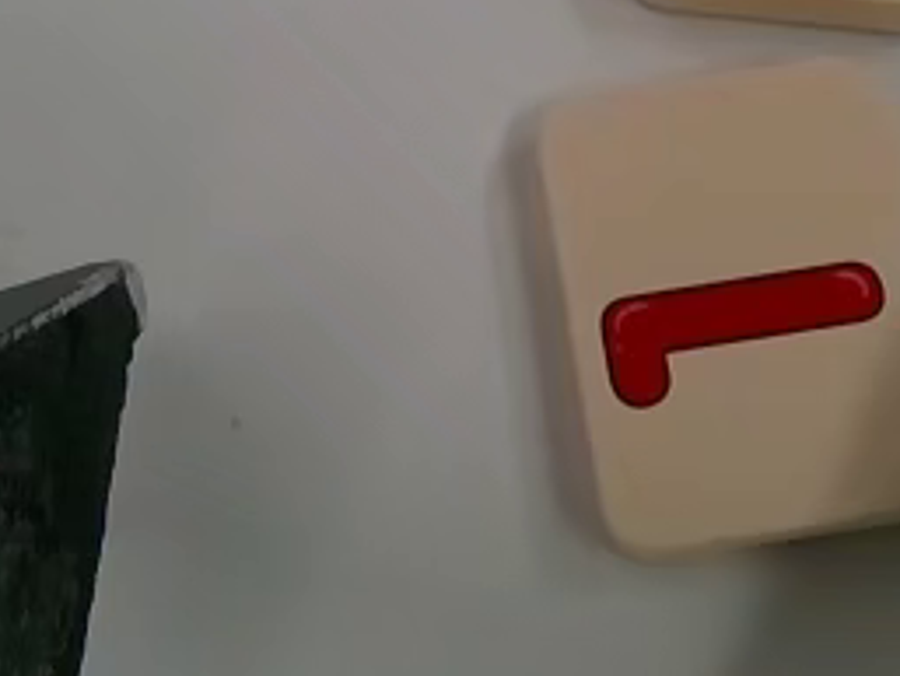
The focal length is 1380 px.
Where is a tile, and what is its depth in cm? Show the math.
Pixel: (772, 373)
Edge pixels: (717, 73), (801, 535)
Apparent size = sqrt((801 - 717)^2 + (535 - 73)^2) = 470 px
Actual size ≈ 3.5 cm
Depth = focal length * actual size / apparent size = 1380 * 3.5 / 470 = 10.3 cm
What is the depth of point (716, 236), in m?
0.10
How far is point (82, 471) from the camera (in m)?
0.09
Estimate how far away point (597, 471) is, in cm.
9.7
